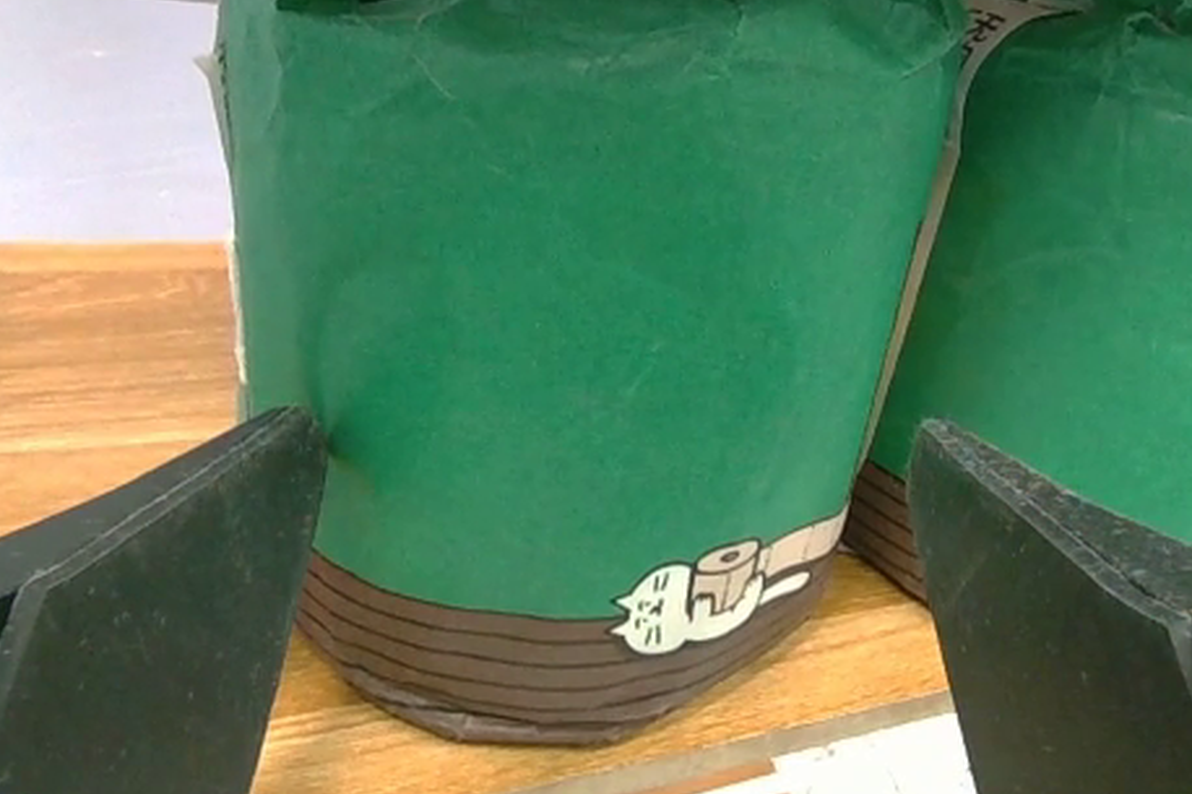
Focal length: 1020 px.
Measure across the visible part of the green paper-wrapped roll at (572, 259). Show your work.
True size ≈ 9.9 cm
Opposite edges: (238, 259), (909, 259)
Size in the image = 909 - 238 = 671 px
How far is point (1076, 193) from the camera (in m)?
0.175
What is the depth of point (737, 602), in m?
0.168
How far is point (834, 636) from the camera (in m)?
0.204
